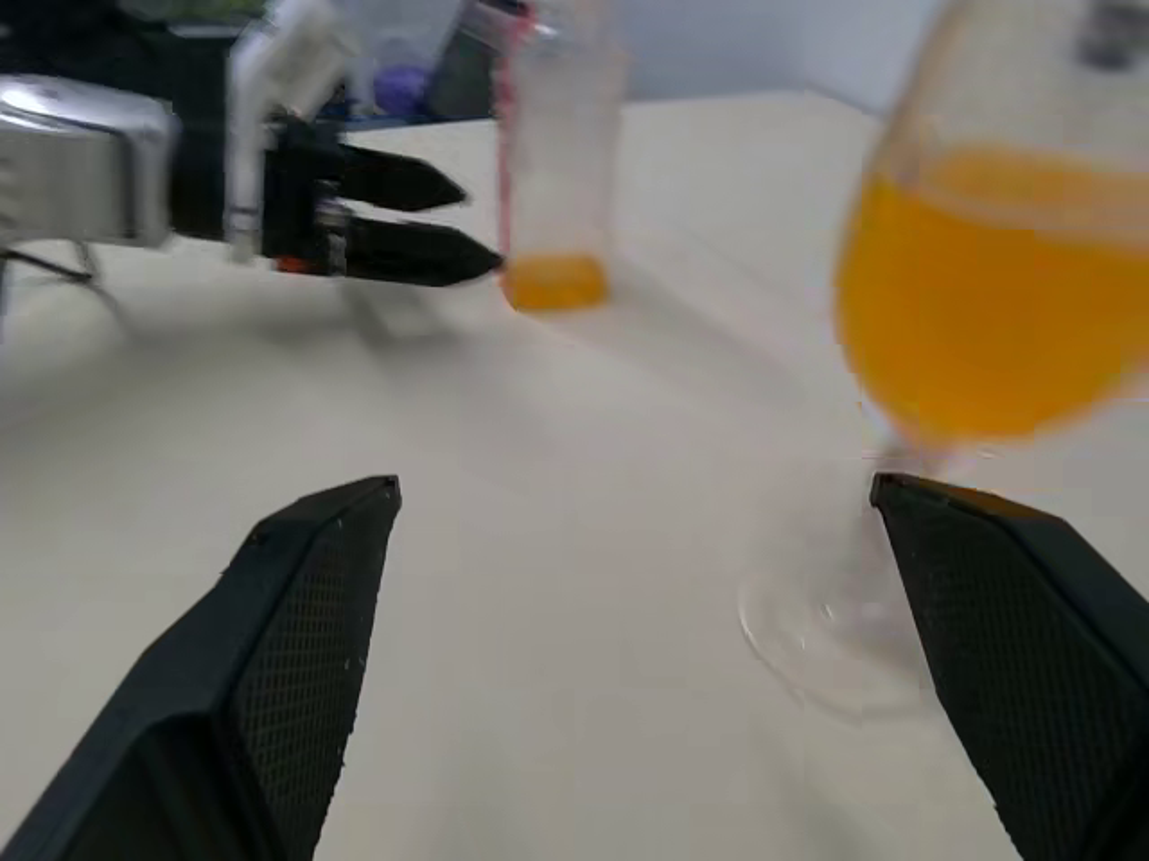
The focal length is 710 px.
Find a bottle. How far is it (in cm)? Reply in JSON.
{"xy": [561, 76], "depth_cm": 31.2}
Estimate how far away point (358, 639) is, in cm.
8.5
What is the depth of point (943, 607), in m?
0.085
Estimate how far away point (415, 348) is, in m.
0.336
